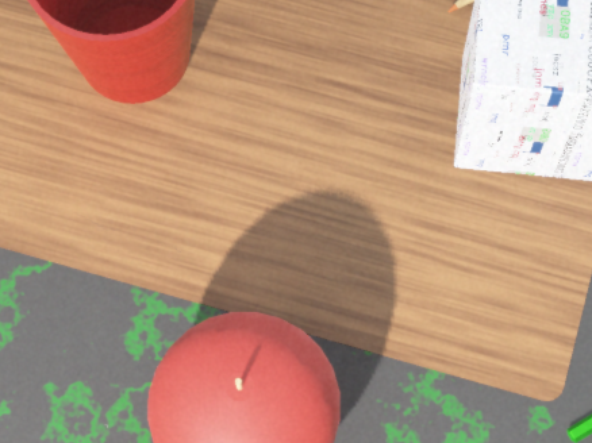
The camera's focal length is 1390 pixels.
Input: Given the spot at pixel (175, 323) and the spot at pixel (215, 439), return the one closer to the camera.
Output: the spot at pixel (215, 439)
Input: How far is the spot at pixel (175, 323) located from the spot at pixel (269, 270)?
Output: about 0.051 m
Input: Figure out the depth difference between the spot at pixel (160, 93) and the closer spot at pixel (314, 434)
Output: about 0.116 m
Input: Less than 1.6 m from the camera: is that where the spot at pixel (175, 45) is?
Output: yes
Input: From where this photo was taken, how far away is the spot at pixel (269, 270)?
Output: about 0.666 m
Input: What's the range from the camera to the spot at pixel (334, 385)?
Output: about 0.594 m
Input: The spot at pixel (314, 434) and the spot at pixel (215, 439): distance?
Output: about 0.042 m
